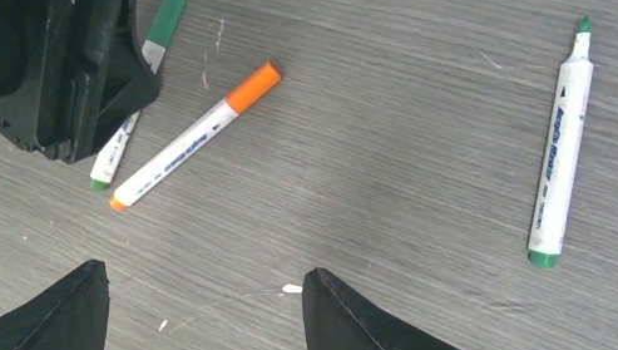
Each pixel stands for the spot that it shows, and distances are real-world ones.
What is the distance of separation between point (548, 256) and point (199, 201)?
0.578 ft

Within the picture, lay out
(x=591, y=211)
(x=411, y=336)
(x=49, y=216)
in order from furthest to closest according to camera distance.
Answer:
(x=49, y=216) > (x=591, y=211) > (x=411, y=336)

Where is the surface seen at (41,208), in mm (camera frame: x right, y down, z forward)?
(-171, 21, 325)

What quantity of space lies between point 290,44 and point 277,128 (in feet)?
0.147

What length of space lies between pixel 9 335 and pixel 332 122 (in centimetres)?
22.5

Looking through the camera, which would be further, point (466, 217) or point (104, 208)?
point (104, 208)

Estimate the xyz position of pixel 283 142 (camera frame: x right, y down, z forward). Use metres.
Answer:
(-0.015, -0.017, 0.298)

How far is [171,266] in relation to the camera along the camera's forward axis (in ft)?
1.014

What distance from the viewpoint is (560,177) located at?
0.265 m

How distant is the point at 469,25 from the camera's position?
0.282m

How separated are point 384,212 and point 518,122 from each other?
0.075 meters

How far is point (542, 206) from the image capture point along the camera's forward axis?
0.883 feet

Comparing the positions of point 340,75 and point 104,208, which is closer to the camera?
point 340,75

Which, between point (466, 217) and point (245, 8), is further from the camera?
point (245, 8)

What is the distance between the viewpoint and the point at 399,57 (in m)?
0.287

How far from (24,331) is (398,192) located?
223 millimetres

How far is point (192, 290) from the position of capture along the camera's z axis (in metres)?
0.307

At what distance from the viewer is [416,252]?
285mm

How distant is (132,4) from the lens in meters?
0.216

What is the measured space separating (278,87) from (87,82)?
4.41 inches

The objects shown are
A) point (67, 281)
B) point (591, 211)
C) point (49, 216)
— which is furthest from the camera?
point (49, 216)

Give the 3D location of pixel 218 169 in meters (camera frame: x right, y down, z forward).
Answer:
(-0.052, -0.003, 0.304)

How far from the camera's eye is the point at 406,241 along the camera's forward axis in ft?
0.939
